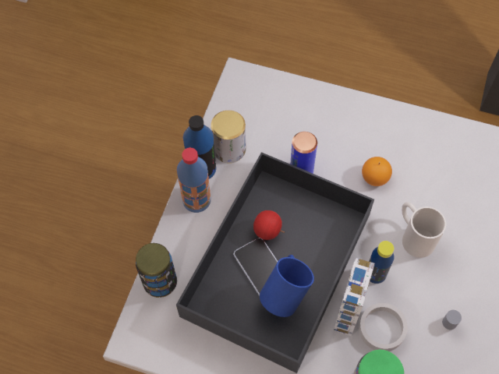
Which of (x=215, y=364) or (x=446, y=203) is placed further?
(x=446, y=203)

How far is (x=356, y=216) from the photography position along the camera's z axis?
1601 millimetres

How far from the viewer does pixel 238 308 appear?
1507mm

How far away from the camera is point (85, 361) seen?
6.906 feet

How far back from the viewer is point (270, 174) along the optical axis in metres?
1.650

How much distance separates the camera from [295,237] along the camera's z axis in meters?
1.579

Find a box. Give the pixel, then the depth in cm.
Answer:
[354, 296], 132.9 cm

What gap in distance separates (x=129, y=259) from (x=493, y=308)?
3.725 feet

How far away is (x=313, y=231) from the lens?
1.585 meters

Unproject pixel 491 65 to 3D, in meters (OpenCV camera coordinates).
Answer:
(0.814, -0.408, 2.505)

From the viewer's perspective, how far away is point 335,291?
152.6 centimetres

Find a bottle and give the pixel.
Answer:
[201, 142]

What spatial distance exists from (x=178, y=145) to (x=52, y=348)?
751mm

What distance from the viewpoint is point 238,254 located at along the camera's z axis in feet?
5.095

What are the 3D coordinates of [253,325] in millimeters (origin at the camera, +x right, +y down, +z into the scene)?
(7, 277, 1490)

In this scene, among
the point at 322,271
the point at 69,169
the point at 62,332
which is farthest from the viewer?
the point at 69,169

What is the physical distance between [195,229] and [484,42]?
1.521 m

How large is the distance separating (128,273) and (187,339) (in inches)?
30.95

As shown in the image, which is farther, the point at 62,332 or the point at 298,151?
the point at 62,332
